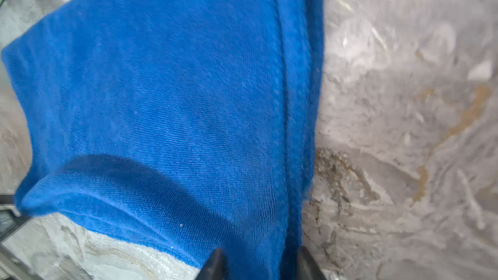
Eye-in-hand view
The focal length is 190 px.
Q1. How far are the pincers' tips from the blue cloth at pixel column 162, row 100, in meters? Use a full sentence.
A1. From the end effector fingertips to the blue cloth at pixel column 162, row 100 it is 0.099 meters.

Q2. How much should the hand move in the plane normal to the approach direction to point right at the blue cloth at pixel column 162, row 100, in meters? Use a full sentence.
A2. Move the gripper 0.057 meters to the left and 0.061 meters up.

